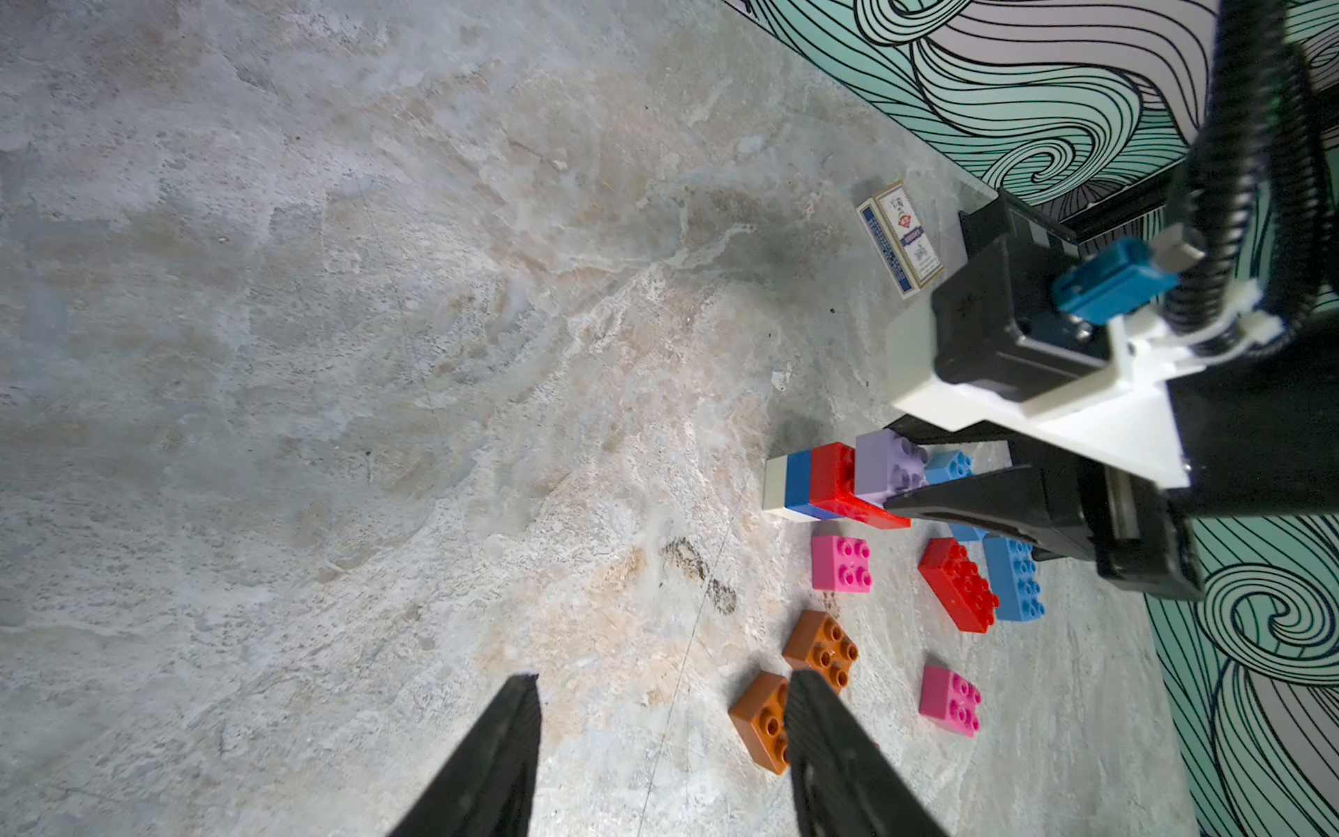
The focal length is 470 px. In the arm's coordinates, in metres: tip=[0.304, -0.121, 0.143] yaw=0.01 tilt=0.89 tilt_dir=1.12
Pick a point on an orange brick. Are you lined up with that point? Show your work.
Orange brick: at (820, 649)
Where the gripper would land, going straight down: (512, 630)
Gap right in the image ≈ 0.173 m
Gap up in the image ≈ -0.016 m
Image right, in the arm's axes = (cos(yaw), sin(yaw)) = (cos(0.01), sin(0.01)) = (1.000, 0.010)
Image up, in the arm's axes = (-sin(yaw), cos(yaw)) = (-0.010, 1.000)
Move = gap right * image right + gap up * image up = 0.173 * (1.000, 0.010) + (-0.016) * (-0.010, 1.000) = (0.173, -0.014) m
Goal = tip + move = (0.304, -0.121) + (0.173, -0.014) = (0.477, -0.135) m
Length of the move = sqrt(0.173^2 + (-0.014)^2) = 0.174 m
Lined up (within 0.02 m)? 0.174 >= 0.02, so no
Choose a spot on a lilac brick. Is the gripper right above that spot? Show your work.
Lilac brick: at (890, 457)
Where the gripper would land, going straight down: (512, 630)
Gap right in the image ≈ 0.171 m
Gap up in the image ≈ 0.077 m
Image right, in the arm's axes = (cos(yaw), sin(yaw)) = (cos(0.01), sin(0.01)) = (1.000, 0.010)
Image up, in the arm's axes = (-sin(yaw), cos(yaw)) = (-0.010, 1.000)
Move = gap right * image right + gap up * image up = 0.171 * (1.000, 0.010) + 0.077 * (-0.010, 1.000) = (0.170, 0.079) m
Goal = tip + move = (0.304, -0.121) + (0.170, 0.079) = (0.474, -0.042) m
Length of the move = sqrt(0.170^2 + 0.079^2) = 0.187 m
Lined up (within 0.02 m)? 0.187 >= 0.02, so no
